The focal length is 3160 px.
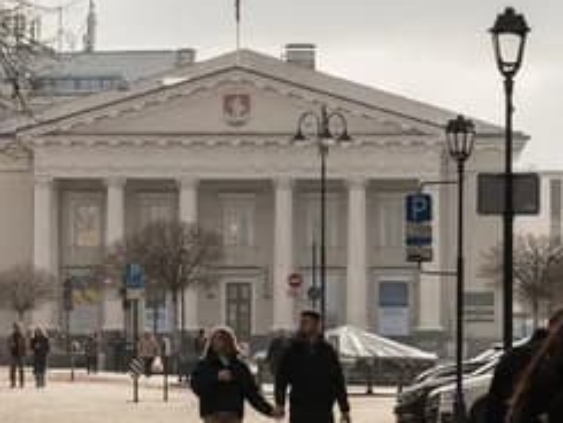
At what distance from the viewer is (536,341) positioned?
47.9 feet

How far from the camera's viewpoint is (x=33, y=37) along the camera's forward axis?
20.0 m

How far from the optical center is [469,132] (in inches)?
2048

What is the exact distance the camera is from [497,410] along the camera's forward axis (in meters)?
14.8
